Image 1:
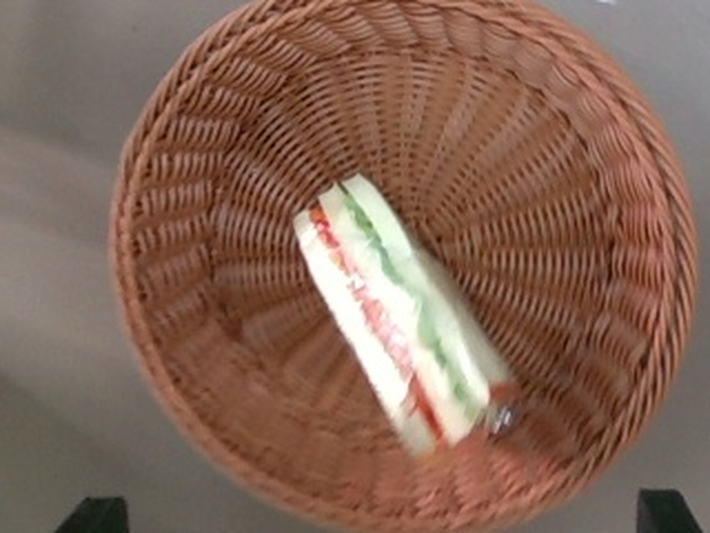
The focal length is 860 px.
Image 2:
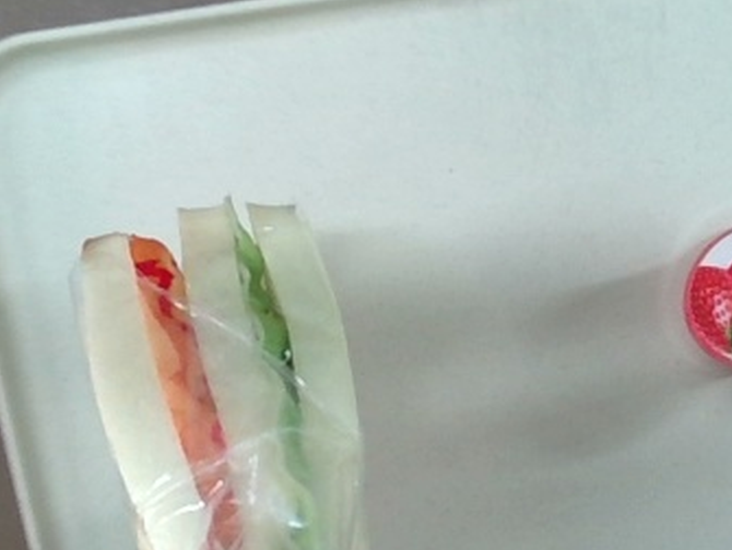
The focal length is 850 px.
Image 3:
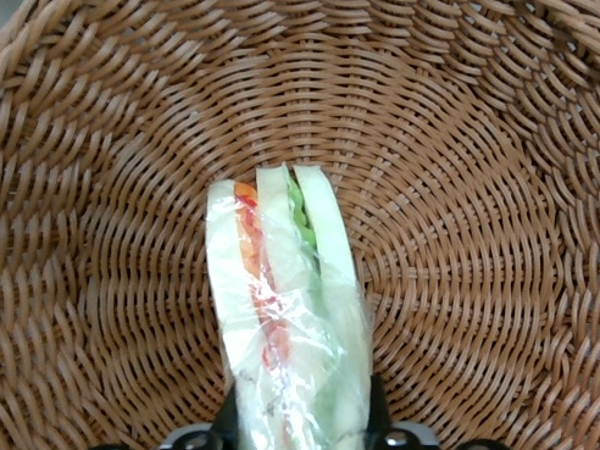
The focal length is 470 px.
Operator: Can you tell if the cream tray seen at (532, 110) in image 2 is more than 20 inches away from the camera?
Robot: No.
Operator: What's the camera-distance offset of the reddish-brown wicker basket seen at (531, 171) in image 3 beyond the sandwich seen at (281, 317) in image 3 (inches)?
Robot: ~1.8 inches.
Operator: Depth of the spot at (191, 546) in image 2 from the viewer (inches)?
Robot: ~5.0 inches.
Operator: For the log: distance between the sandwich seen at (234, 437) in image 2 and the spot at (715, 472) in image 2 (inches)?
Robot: ~8.7 inches.
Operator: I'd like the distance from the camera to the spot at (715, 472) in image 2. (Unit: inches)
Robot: ~11.8 inches.
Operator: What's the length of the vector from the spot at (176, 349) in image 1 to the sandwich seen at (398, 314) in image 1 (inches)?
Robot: ~5.9 inches.
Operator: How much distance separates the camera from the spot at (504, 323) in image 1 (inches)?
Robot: ~18.6 inches.
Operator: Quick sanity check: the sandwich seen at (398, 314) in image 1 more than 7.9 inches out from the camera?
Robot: Yes.
